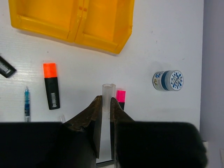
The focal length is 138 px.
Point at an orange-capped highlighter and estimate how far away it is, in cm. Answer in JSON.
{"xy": [51, 86], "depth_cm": 30.3}
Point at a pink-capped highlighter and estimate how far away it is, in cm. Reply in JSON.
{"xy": [121, 95], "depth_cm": 38.5}
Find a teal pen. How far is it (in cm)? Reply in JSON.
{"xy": [27, 104], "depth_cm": 29.0}
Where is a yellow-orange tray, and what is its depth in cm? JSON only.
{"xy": [105, 41], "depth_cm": 33.1}
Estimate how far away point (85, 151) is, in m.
0.07
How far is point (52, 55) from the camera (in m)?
0.32
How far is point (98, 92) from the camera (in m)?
0.37
